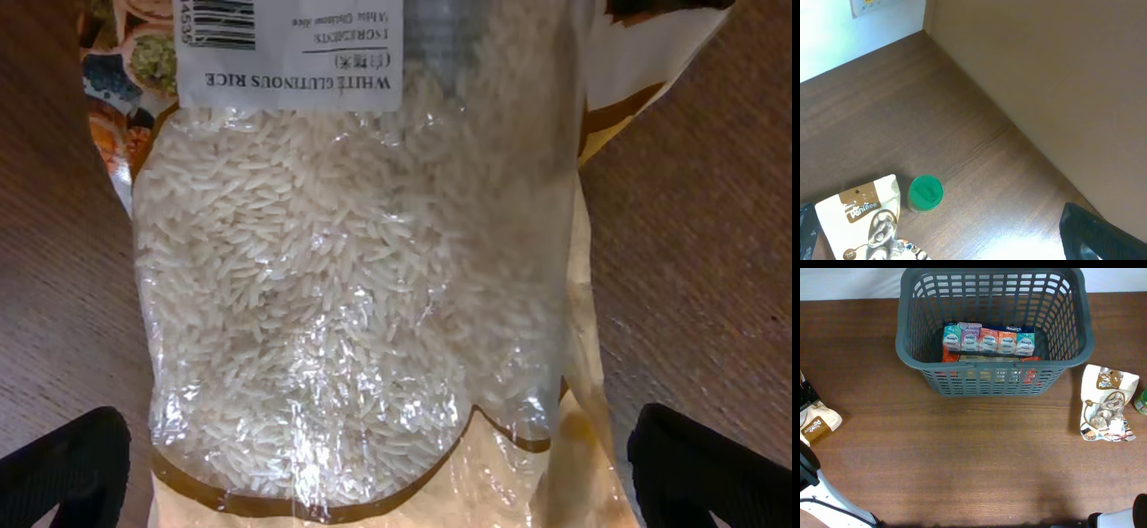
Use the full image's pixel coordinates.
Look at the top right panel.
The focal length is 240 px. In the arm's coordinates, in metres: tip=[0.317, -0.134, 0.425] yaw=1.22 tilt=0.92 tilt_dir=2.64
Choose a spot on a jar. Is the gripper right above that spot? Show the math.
Jar: pixel (926, 193)
Spot straight below the gripper: (901, 241)
Error right in the picture ≈ 0.038 m
Error up in the picture ≈ 0.083 m
Picture right, in the arm's axes = (cos(yaw), sin(yaw)) = (cos(1.22), sin(1.22)) = (0.344, 0.939)
Picture up, in the arm's axes = (-sin(yaw), cos(yaw)) = (-0.939, 0.344)
Move = error right × picture right + error up × picture up = 0.038 × (0.344, 0.939) + 0.083 × (-0.939, 0.344) = (-0.065, 0.064) m
Goal = tip + move = (0.317, -0.134) + (-0.065, 0.064) = (0.252, -0.070) m
Distance to move = √((-0.065)² + 0.064²) = 0.091 m
Lined up (within 0.02 m)? 0.091 ≥ 0.02, so no
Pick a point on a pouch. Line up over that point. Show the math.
Pouch: pixel (868, 212)
Spot straight below the gripper: (901, 241)
Error right in the picture ≈ -0.069 m
Error up in the picture ≈ 0.051 m
Picture right, in the arm's axes = (cos(yaw), sin(yaw)) = (cos(1.22), sin(1.22)) = (0.344, 0.939)
Picture up, in the arm's axes = (-sin(yaw), cos(yaw)) = (-0.939, 0.344)
Move = error right × picture right + error up × picture up = -0.069 × (0.344, 0.939) + 0.051 × (-0.939, 0.344) = (-0.072, -0.047) m
Goal = tip + move = (0.317, -0.134) + (-0.072, -0.047) = (0.245, -0.181) m
Distance to move = √((-0.072)² + (-0.047)²) = 0.086 m
Lined up already (within 0.02 m)? 0.086 ≥ 0.02, so no
